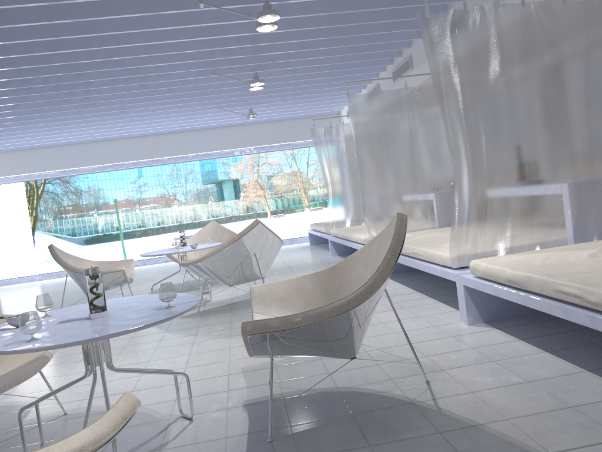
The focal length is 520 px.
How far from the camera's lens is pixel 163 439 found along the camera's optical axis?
81.3 inches

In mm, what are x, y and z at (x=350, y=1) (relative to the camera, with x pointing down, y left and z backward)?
(-1975, -432, -4591)

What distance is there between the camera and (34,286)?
893cm

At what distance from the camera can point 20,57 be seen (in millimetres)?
4923

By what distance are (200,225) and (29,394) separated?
8977mm

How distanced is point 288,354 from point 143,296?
76cm

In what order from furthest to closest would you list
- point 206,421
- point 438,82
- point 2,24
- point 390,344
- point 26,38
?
point 26,38 → point 2,24 → point 438,82 → point 390,344 → point 206,421

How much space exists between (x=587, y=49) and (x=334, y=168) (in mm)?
4480

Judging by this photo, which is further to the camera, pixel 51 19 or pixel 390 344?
pixel 51 19

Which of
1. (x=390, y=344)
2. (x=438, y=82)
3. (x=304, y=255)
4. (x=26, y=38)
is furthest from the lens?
(x=304, y=255)

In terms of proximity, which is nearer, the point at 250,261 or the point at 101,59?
the point at 250,261

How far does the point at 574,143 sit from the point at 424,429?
7.08 ft

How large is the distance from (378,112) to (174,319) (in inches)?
112

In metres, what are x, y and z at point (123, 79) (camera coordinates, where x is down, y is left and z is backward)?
(-1.70, 2.06, -6.05)

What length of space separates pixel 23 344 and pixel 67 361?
205 centimetres

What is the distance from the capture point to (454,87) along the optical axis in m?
3.07

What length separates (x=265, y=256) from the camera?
456cm

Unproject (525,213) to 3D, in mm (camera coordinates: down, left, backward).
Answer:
(-77, -1361, -3156)

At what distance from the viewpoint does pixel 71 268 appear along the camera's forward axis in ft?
15.9

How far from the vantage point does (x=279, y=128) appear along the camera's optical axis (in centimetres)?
1017

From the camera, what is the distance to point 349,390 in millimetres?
2321

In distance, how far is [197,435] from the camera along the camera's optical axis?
6.78 ft

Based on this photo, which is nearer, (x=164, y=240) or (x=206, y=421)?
(x=206, y=421)
